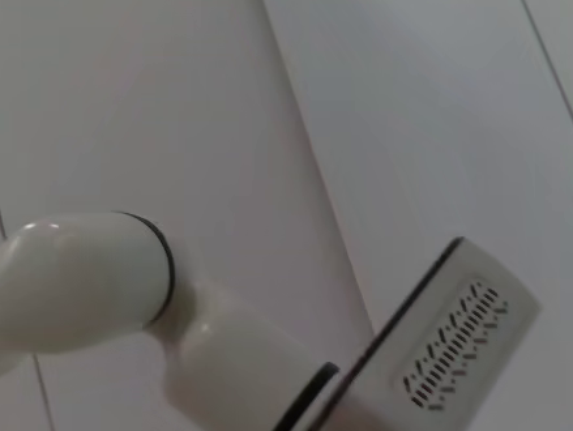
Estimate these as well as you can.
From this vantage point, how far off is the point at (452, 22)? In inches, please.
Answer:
28.3
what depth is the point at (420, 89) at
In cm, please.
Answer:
76.2
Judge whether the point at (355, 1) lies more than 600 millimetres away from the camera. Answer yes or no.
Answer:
yes
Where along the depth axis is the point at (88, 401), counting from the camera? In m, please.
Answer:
0.868
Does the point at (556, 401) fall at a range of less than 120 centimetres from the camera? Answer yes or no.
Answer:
yes
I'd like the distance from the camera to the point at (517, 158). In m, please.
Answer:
0.671
